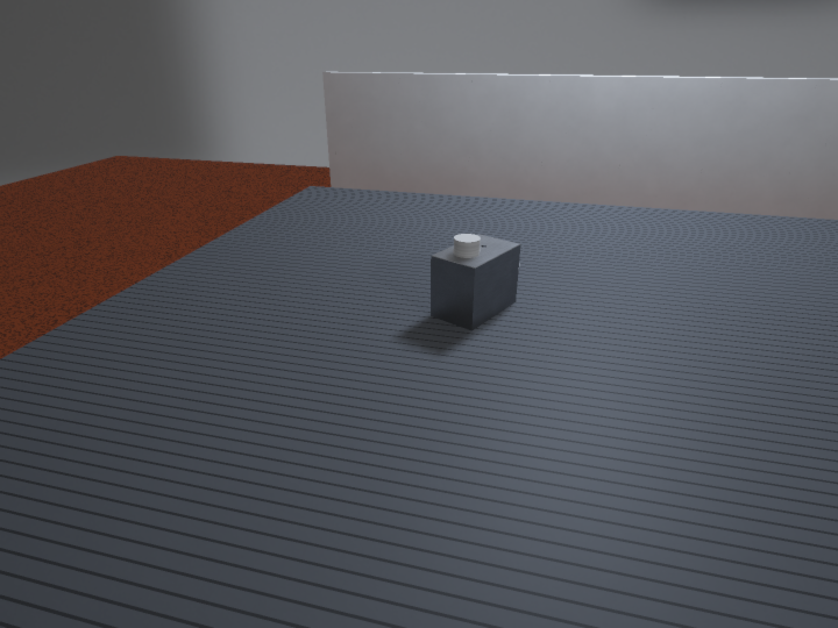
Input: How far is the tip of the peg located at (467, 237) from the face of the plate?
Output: About 1.4 cm
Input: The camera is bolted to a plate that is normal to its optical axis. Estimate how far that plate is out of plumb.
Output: About 27 deg
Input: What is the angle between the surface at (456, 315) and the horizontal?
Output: About 90 deg
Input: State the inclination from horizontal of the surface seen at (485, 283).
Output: About 90 deg
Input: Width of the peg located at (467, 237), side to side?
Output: About 2.2 cm
